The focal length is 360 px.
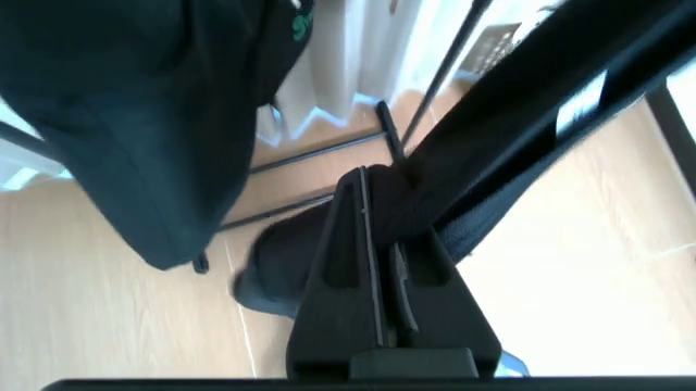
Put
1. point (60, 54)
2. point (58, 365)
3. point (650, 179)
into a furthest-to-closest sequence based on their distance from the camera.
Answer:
point (650, 179) → point (58, 365) → point (60, 54)

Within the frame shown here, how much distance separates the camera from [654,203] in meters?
1.273

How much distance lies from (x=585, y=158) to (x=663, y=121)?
327 millimetres

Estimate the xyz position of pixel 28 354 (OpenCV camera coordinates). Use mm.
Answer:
(-989, 506, 1106)

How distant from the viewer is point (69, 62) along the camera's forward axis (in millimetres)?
239

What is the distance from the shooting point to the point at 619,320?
3.864 ft

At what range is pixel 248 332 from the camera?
1.143 meters

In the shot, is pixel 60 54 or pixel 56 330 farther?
pixel 56 330

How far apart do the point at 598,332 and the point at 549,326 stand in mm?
164

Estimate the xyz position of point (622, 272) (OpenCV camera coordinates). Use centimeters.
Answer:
(95.1, 27.1, 121.4)

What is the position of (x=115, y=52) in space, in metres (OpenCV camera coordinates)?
(-0.165, -0.102, 0.255)

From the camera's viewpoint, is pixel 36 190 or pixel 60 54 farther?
pixel 36 190

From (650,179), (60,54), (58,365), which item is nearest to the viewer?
(60,54)

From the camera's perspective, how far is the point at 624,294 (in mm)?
1198

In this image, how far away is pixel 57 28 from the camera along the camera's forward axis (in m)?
0.224

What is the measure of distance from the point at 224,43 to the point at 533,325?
1.245 m

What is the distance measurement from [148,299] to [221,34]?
43.10 inches

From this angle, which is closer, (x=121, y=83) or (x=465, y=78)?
(x=121, y=83)

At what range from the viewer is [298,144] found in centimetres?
128.7

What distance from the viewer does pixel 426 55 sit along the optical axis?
1169 mm

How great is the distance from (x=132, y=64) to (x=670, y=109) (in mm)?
1693

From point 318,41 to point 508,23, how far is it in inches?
23.98

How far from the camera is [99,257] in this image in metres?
1.179
